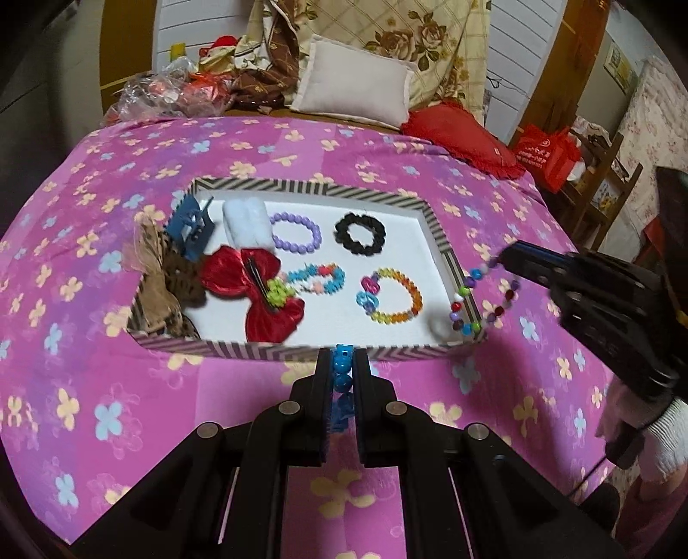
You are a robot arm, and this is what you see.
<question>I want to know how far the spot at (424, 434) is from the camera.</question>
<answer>66 millimeters.</answer>
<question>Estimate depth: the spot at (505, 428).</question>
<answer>212 millimeters.</answer>
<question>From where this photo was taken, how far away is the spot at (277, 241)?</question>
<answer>289 millimeters.</answer>
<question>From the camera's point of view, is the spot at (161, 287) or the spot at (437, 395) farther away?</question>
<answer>The spot at (437, 395).</answer>
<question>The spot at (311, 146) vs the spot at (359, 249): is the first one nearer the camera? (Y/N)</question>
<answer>N.</answer>
